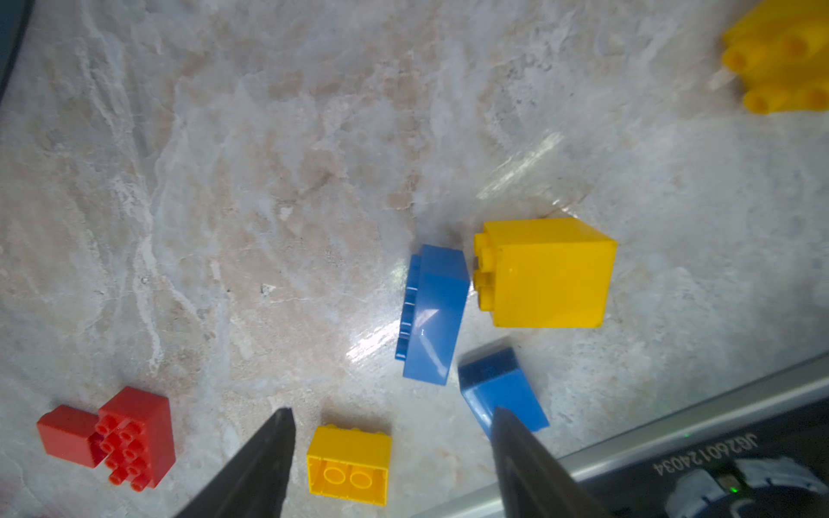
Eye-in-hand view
(1) For a vector drawn from the yellow cube located at [547, 273] to the yellow brick located at [348, 464] in image coordinates, does its horizontal component point right or left?
Solution: left
(2) A laser rangefinder at the camera fires one pulse that strikes both the yellow brick located at [348, 464] and the blue brick located at [431, 314]. Does the reflection off the yellow brick located at [348, 464] come back earlier?
Solution: no
(3) Suppose scene points in front of the lens get negative z values. Which object's z is the maximum of the two, the blue brick located at [431, 314] or the yellow brick located at [348, 464]?
Solution: the blue brick
(4) If this photo were mirrored top-to-bottom, would the yellow brick located at [348, 464] appear on the left or right of the yellow cube located at [547, 273]?
Solution: left
